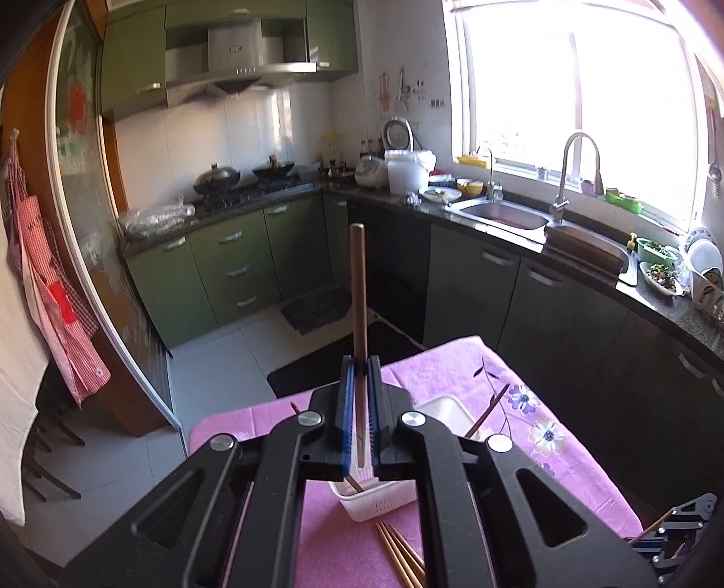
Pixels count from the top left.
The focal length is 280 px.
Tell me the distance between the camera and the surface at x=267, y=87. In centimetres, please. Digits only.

152.6

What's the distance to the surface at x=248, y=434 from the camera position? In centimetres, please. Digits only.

39.0

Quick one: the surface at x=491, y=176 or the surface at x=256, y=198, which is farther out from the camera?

surface at x=256, y=198

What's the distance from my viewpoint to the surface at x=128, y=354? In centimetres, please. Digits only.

82.6

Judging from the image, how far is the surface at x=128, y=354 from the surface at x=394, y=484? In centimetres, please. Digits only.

115.7

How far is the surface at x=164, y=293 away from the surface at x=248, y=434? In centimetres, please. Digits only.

136.6

